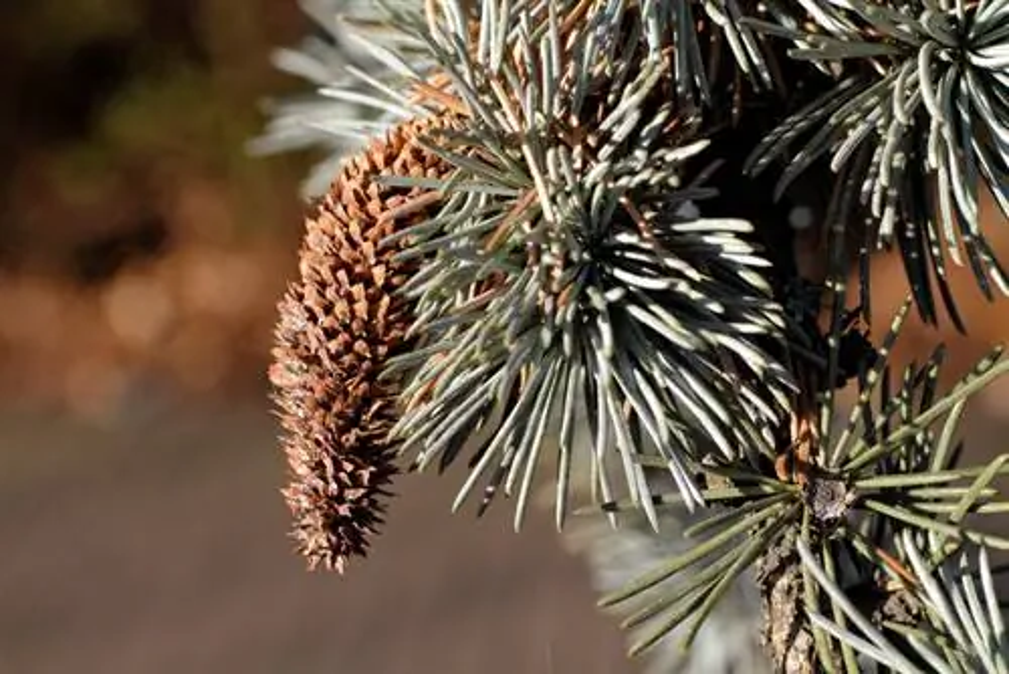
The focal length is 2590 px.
The distance from the camera to the point at column 329, row 301 is 25 centimetres.
The camera sees the pine cone at column 348, row 346 at a depth of 25 centimetres.
Straight-line distance, the point at column 612, row 257 to the pine cone at column 348, row 346: 3 centimetres.
